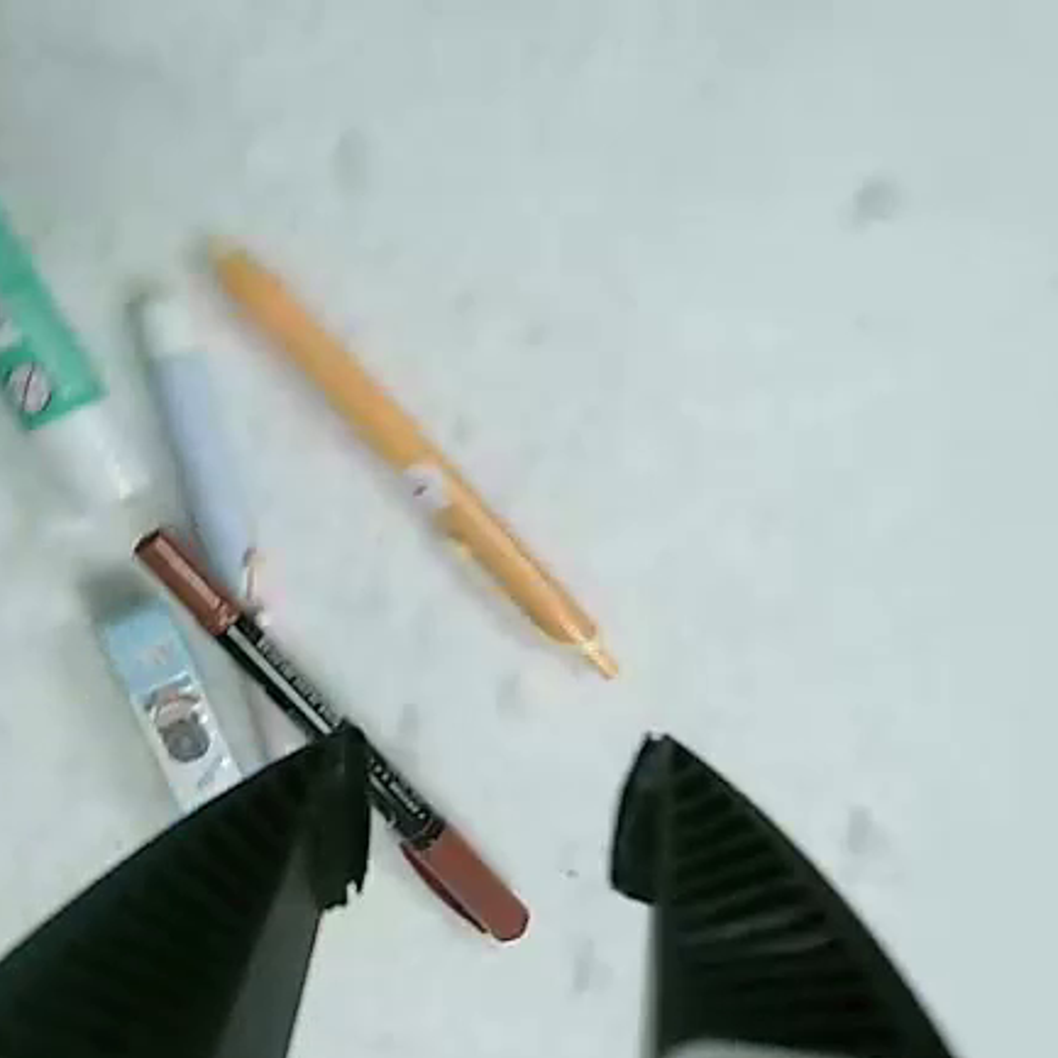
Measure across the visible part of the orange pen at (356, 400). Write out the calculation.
Real span ≈ 15.5 cm
Edge pixels: (211, 244), (614, 676)
Span in pixels = √((614 − 211)² + (676 − 244)²) = 591 px
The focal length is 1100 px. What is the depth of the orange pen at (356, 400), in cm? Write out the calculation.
Depth = focal length × real span / span in pixels = 1100 × 15.5 / 591 = 28.8 cm
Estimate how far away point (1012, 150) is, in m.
0.341
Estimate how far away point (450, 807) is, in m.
0.297
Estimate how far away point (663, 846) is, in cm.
11.8
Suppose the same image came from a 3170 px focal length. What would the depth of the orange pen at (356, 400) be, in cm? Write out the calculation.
Depth = focal length × real span / span in pixels = 3170 × 15.5 / 591 = 83.1 cm
